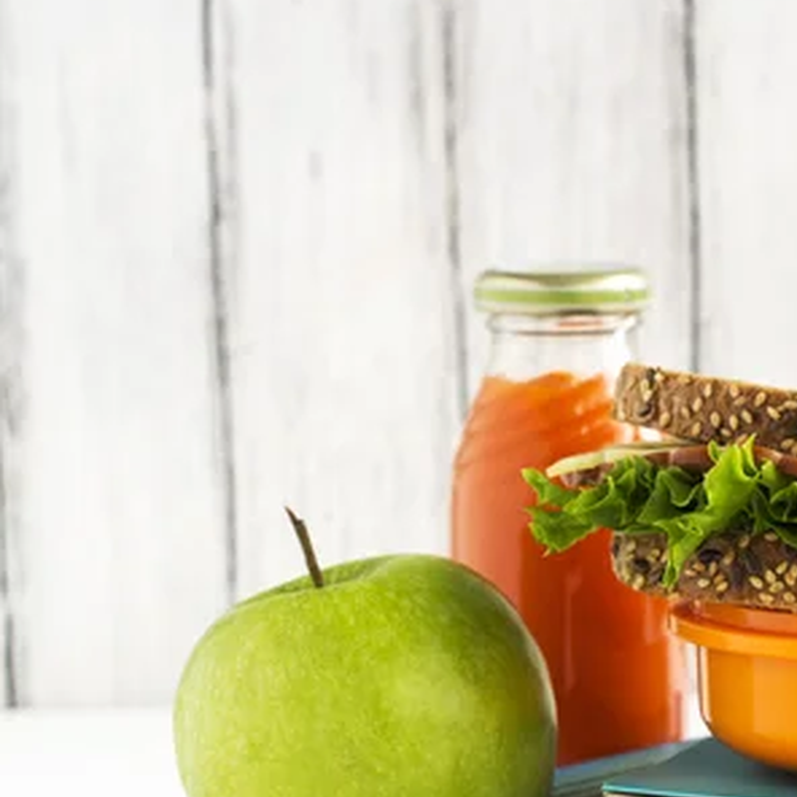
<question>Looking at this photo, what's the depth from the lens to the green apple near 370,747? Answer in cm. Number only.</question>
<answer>71.8</answer>
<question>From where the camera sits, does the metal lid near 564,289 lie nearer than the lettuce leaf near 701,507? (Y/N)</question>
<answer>N</answer>
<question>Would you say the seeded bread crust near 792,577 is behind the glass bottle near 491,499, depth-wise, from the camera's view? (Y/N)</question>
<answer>N</answer>
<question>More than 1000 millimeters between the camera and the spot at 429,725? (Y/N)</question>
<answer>N</answer>
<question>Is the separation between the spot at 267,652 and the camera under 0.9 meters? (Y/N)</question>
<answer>Y</answer>
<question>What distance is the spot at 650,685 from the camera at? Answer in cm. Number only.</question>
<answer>85.2</answer>
